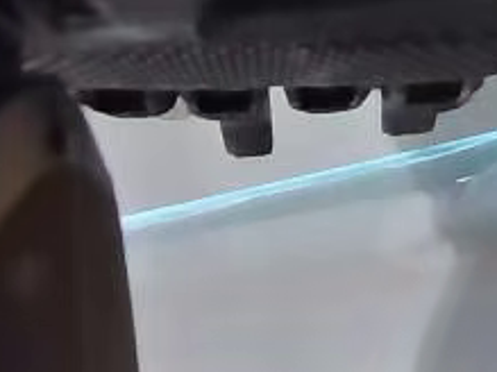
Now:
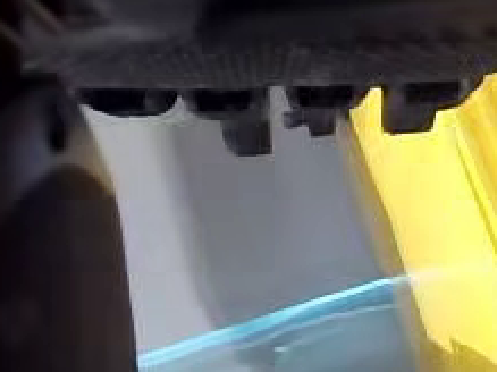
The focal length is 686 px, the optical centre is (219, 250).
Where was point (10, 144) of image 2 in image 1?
on the gripper
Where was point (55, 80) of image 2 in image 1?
on the gripper
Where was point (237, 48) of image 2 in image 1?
on the gripper
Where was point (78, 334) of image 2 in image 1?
on the gripper
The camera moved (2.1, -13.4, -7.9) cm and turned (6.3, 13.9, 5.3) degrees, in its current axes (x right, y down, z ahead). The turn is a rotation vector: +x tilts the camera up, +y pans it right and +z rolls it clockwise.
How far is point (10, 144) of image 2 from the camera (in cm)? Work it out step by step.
In image 1: it moves with the camera, so can't triangulate
Depth ≈ 5.1 cm
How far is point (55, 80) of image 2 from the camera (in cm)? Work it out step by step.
In image 1: it moves with the camera, so can't triangulate
Depth ≈ 6.3 cm
